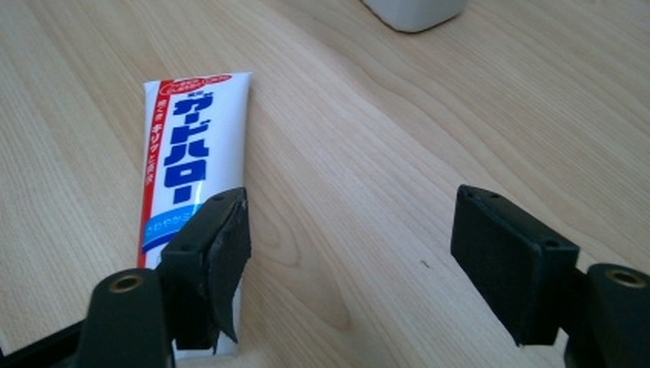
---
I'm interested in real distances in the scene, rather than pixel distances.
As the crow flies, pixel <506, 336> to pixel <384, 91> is 15 cm.
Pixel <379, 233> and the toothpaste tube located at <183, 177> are 10 cm apart.
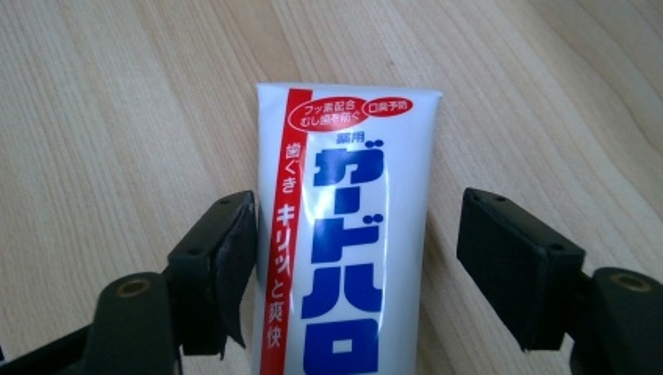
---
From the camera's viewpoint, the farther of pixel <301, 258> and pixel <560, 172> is pixel <560, 172>.
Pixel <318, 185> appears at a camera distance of 10 cm.
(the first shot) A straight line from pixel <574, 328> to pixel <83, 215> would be 20 cm long.
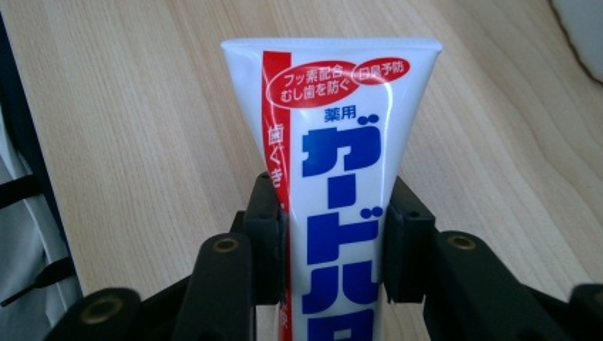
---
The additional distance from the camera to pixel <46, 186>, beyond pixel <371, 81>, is 10 cm.
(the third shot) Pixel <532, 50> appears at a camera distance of 16 cm.
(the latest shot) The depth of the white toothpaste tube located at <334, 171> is 8 cm.
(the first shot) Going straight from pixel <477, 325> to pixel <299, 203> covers 10 cm.
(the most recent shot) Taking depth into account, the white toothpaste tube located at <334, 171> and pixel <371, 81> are 2 cm apart.
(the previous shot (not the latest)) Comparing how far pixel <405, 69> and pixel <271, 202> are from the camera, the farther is pixel <405, 69>.
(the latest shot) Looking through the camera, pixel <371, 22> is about 16 cm away.
